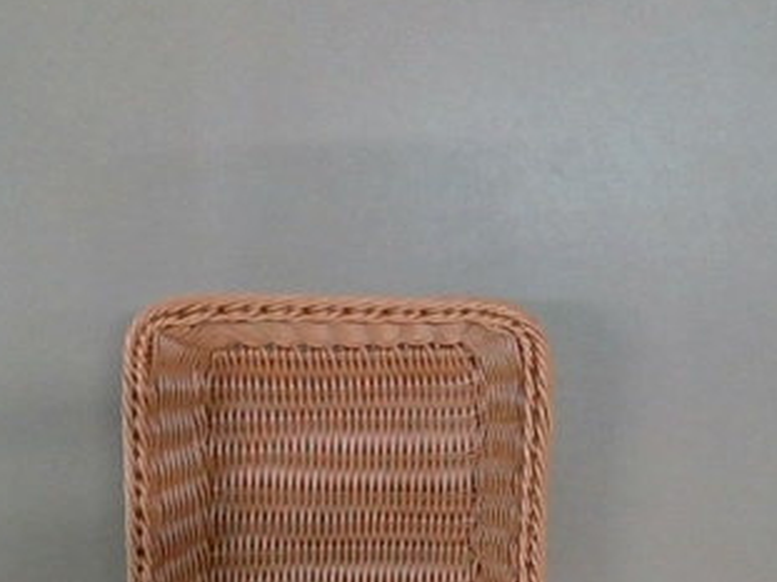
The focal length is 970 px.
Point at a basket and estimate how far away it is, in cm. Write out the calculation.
Pixel: (336, 453)
Edge pixels: (131, 574), (540, 574)
Apparent size = 540 - 131 = 409 px
True size: about 23.9 cm
Depth = focal length * true size / apparent size = 970 * 23.9 / 409 = 56.7 cm
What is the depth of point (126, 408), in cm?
55.4
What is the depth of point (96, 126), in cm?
59.2
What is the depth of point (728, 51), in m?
0.600
